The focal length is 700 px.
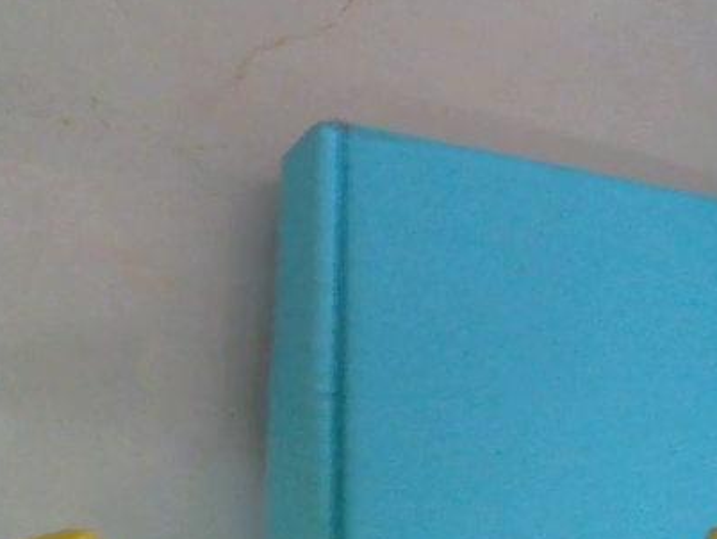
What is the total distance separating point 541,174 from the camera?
0.167 metres

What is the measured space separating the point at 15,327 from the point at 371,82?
10.9cm

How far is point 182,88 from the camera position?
6.93 inches

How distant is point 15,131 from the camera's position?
160mm

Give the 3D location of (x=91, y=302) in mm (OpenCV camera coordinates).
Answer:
(-60, 8, 161)

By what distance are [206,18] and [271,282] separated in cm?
6.8

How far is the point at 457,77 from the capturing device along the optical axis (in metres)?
0.206

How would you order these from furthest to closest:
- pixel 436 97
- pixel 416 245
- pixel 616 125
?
1. pixel 616 125
2. pixel 436 97
3. pixel 416 245

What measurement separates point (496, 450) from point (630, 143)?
126 millimetres

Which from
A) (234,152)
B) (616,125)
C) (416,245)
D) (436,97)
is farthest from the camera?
(616,125)

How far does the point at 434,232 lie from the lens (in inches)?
5.94

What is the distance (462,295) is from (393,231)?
2.1 centimetres

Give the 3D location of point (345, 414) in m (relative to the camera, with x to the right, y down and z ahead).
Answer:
(-0.003, 0.028, 0.136)

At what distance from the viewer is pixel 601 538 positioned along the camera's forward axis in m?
0.162

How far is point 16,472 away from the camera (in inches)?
5.93

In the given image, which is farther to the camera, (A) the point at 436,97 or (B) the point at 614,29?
(B) the point at 614,29

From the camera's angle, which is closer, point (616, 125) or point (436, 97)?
point (436, 97)

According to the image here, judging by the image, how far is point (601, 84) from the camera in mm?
226

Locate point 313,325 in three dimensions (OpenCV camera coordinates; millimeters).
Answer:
(-9, 11, 140)

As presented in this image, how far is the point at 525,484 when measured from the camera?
15.3 cm

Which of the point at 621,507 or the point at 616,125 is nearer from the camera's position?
the point at 621,507

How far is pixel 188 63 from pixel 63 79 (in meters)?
0.029

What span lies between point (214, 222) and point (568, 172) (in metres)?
0.087
